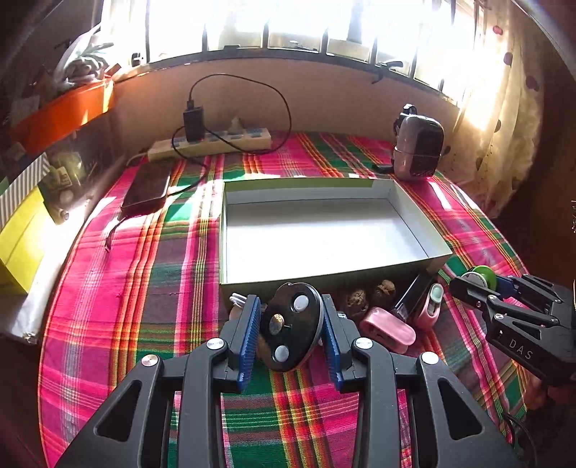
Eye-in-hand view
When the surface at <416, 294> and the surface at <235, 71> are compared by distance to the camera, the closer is the surface at <416, 294>.
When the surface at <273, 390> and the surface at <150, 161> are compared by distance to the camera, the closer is the surface at <273, 390>.
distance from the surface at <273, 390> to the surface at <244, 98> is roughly 54.4 cm
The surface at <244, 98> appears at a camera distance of 43.2 cm.
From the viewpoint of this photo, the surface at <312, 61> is 38.7 cm away.
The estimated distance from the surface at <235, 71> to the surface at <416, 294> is 53.6 cm.
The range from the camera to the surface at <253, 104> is 44.7 cm.
